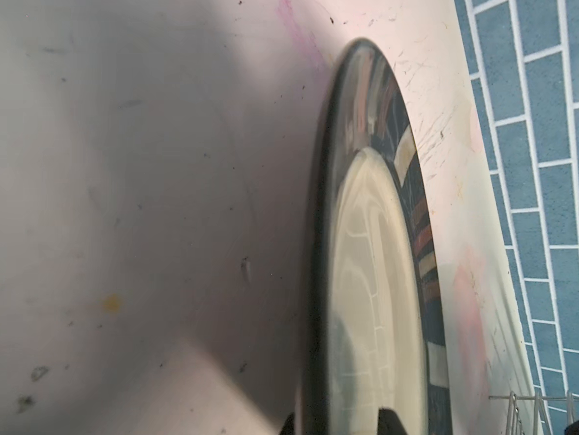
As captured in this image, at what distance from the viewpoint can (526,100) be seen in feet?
1.16

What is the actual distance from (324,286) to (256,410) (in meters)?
0.07

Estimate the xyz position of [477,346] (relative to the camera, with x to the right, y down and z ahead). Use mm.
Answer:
(204, 130, 324)

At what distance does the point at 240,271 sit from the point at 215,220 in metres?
0.02

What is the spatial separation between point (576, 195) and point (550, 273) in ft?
0.43

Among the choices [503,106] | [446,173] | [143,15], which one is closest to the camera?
[143,15]

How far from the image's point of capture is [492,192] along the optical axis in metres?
0.40

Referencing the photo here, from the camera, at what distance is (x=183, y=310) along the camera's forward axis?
0.369 ft

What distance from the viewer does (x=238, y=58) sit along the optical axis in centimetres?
13.6

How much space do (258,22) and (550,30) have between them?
343mm

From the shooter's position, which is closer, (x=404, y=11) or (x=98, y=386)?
(x=98, y=386)

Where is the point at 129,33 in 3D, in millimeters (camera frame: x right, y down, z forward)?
(-46, -50, 109)

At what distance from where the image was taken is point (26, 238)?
0.294 ft

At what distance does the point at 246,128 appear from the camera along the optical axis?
13.6cm

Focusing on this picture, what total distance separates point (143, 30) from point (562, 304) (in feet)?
2.02

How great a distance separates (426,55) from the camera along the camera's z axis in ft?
0.89

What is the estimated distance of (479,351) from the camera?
0.33 meters

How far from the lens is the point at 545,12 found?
12.13 inches

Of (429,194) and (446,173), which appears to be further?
(446,173)

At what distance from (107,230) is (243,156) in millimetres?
52

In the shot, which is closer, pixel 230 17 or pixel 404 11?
pixel 230 17

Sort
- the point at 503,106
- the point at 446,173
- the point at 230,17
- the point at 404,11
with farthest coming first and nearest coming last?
the point at 503,106 → the point at 446,173 → the point at 404,11 → the point at 230,17

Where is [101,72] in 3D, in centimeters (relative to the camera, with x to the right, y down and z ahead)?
(-5.1, -3.7, 10.3)
